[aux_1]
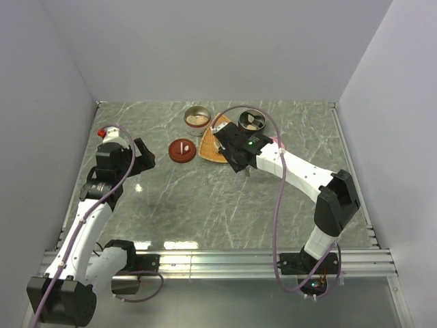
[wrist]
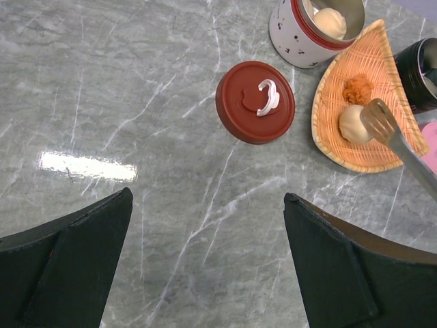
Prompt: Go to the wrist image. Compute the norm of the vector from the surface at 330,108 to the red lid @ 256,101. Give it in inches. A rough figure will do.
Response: 5 in.

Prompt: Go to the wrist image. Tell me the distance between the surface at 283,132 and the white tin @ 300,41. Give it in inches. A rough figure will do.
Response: 5 in.

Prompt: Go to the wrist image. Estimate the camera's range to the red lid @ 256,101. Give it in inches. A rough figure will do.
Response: 14 in.

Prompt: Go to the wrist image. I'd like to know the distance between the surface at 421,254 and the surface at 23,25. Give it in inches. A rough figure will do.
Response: 15 in.

